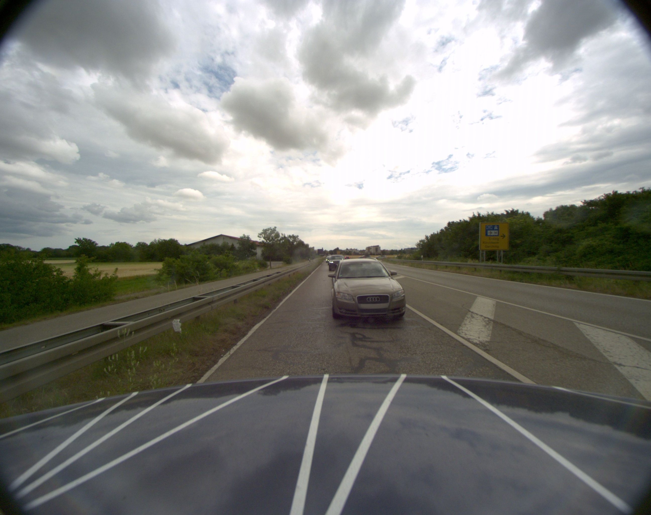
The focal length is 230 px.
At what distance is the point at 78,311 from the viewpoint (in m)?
8.18

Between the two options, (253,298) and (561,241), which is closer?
(253,298)

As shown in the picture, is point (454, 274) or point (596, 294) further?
point (454, 274)

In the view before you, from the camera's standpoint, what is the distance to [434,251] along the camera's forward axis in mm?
41306

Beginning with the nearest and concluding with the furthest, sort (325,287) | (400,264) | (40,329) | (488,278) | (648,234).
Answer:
(40,329) < (325,287) < (488,278) < (648,234) < (400,264)

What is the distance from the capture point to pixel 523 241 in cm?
2352

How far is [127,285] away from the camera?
862 inches

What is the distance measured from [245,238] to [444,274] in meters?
69.8

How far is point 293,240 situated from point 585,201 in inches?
2322

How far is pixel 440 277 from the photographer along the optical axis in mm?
14880

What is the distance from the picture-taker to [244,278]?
748 inches

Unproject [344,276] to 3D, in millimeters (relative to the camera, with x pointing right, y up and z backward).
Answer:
(586, -541, -7545)

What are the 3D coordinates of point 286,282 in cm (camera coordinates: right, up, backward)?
(-228, -128, -1298)

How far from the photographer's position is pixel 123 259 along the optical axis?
73748 millimetres

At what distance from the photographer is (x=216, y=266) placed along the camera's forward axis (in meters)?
20.8

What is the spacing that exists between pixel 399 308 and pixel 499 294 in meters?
6.12

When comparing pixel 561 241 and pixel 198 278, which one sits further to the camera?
pixel 561 241

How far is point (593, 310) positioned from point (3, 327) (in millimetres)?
16033

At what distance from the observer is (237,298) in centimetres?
632

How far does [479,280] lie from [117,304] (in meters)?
17.4

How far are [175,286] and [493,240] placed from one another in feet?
71.8

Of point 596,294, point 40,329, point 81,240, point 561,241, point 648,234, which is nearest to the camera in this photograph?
point 40,329

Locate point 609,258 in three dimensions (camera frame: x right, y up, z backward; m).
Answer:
(18.91, 0.10, -15.27)
